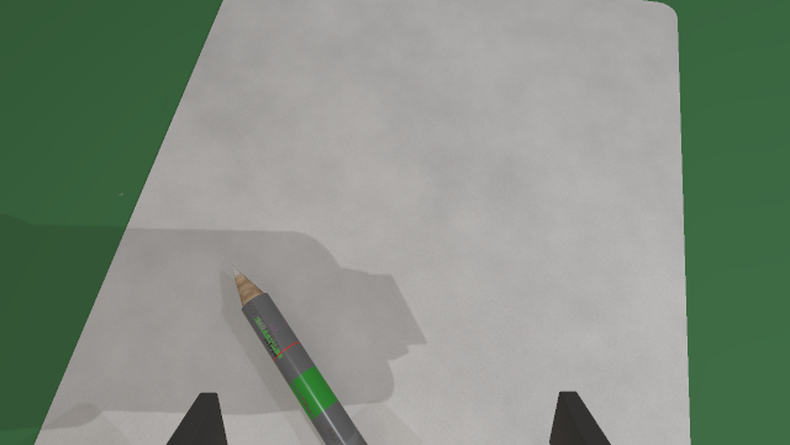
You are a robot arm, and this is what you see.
How far must the jaws travel forward to reach the level of pixel column 66, row 402 (millimeters)? Use a full sentence.

In the pointing direction, the distance still to close between the jaws and pixel column 66, row 402 is 42 mm.

Going 57 mm along the direction the fingers point: short of the marker still?

no

sideways and vertical correction to aim the gripper at pixel column 665, row 72 (millimeters)? Use a full sentence.

The sideways and vertical offset from the gripper's axis to pixel column 665, row 72 is 153 mm to the right and 95 mm up.

If I'm looking through this camera, how far away is pixel column 665, row 72 (millimeters)? Use a full sentence.

The estimated depth of pixel column 665, row 72 from the camera is 233 mm.

